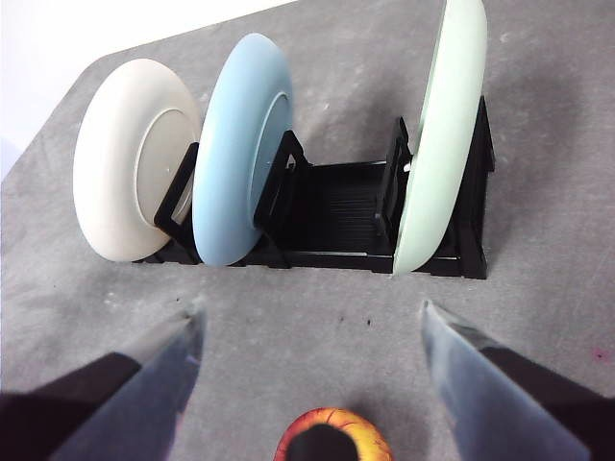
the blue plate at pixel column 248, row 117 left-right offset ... 45 millimetres left
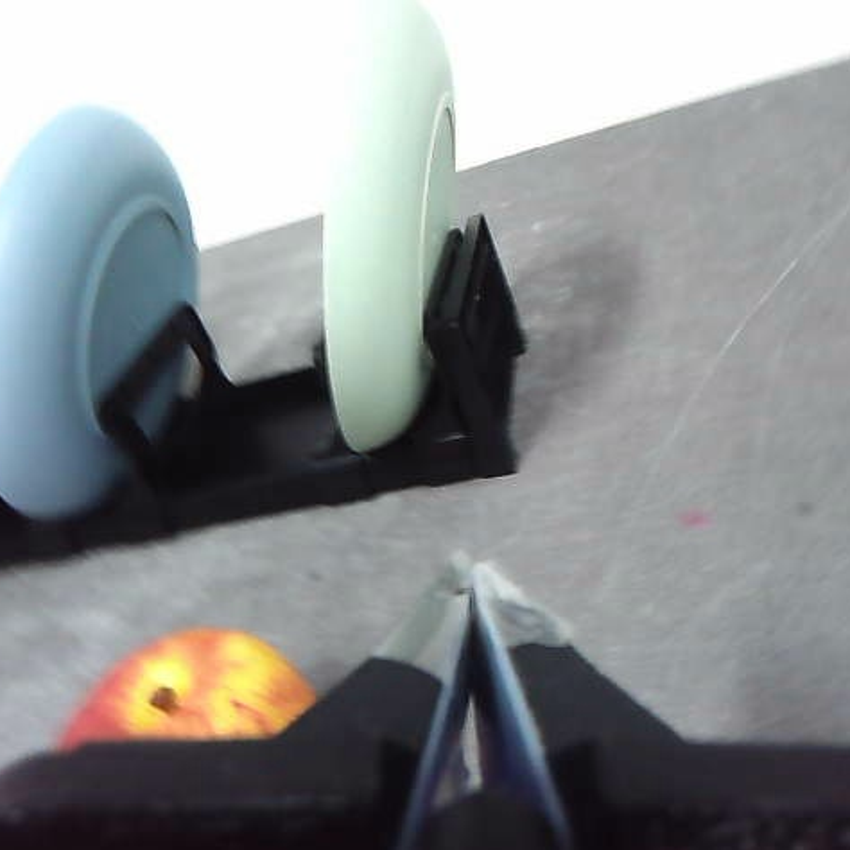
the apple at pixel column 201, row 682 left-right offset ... 75 millimetres left
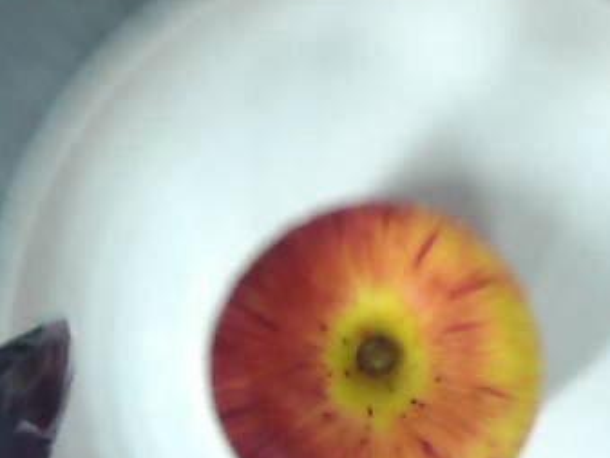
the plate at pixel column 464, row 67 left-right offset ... 27 millimetres right
